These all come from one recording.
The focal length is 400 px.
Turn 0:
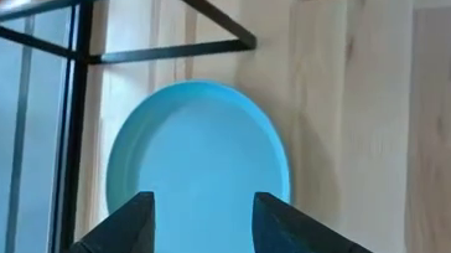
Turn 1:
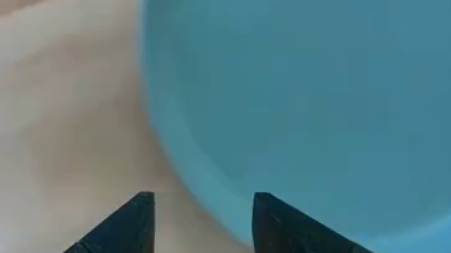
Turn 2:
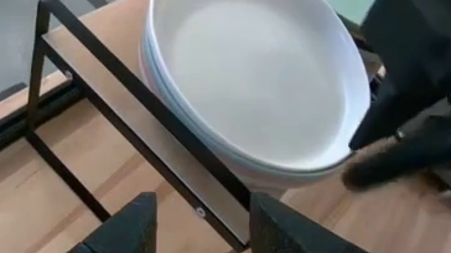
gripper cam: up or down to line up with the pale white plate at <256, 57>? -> up
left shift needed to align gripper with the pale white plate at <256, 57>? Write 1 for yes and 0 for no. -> 0
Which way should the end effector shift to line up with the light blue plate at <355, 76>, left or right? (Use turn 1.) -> right
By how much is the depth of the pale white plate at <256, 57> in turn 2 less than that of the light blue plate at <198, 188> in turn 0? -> 5.7 cm
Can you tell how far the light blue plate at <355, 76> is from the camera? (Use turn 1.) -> about 16.7 cm
